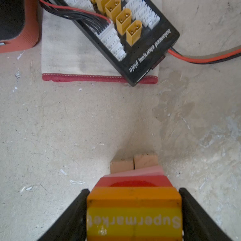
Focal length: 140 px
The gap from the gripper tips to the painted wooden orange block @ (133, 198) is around 16 millimeters.
